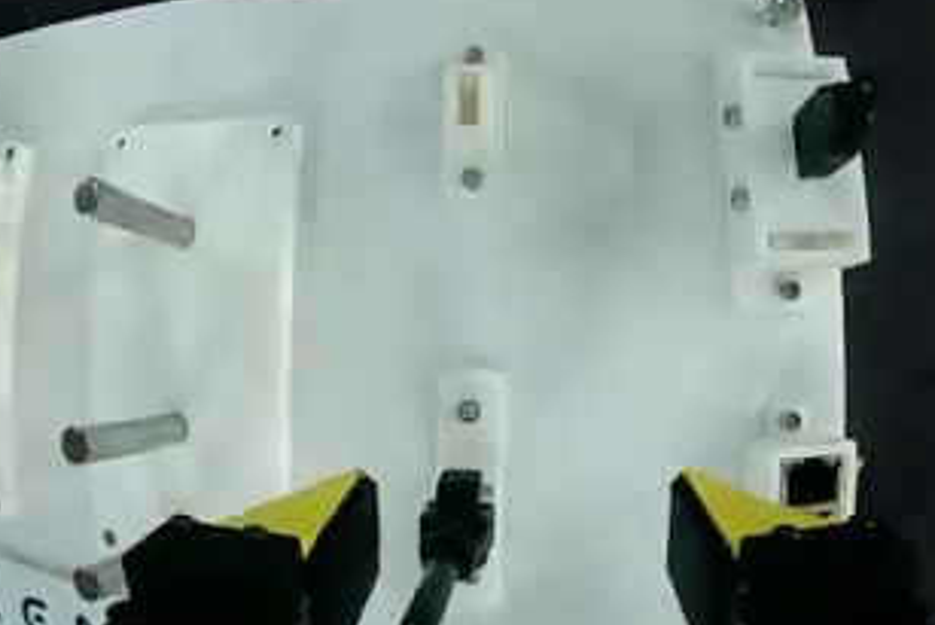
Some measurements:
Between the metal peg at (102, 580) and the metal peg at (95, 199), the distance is 78 mm.
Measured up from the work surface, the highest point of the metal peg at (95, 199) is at 55 mm.
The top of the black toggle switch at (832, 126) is 61 mm above the work surface.
